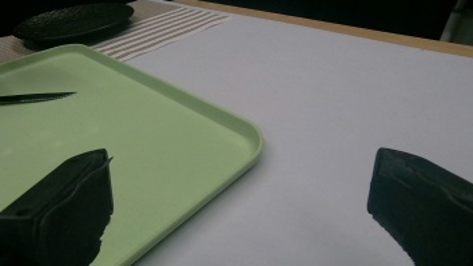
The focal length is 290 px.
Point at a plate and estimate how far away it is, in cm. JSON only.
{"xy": [71, 24], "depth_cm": 52.9}
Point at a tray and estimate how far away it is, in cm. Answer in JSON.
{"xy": [183, 146], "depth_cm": 24.0}
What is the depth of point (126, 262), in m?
0.15
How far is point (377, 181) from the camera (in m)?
0.09
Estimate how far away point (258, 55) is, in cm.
38.5
